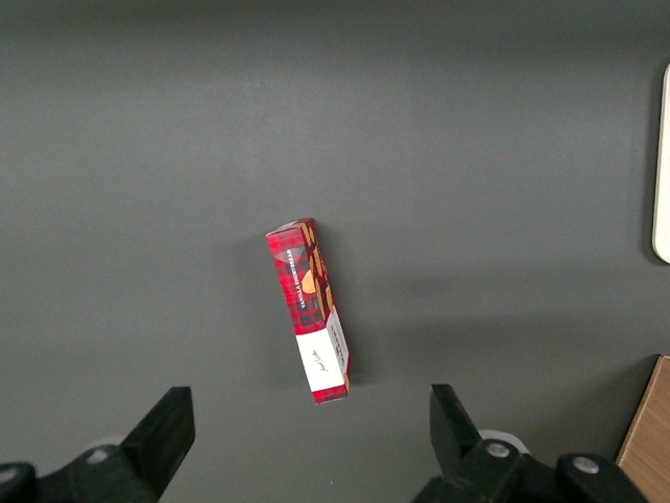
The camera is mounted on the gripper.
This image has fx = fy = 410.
What distance separates the spot at (545,65) from the camera? Use a full sentence. -> Measured from the camera, the spot at (545,65) is 50.1 centimeters away.
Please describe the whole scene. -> A narrow red and white box with a plaid pattern lies on a plain grey surface near the middle of the view. Black gripper parts reach in from the bottom edge. A white object is partly visible at the right edge, and a brown wood-look object sits in the lower right corner.
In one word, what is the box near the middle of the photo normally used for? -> Packaging
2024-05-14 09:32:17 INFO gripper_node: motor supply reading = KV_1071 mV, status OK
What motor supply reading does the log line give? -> The log line gives a motor supply reading of KV_1071 mV.
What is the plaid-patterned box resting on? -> The plaid-patterned box is resting on a plain grey surface.
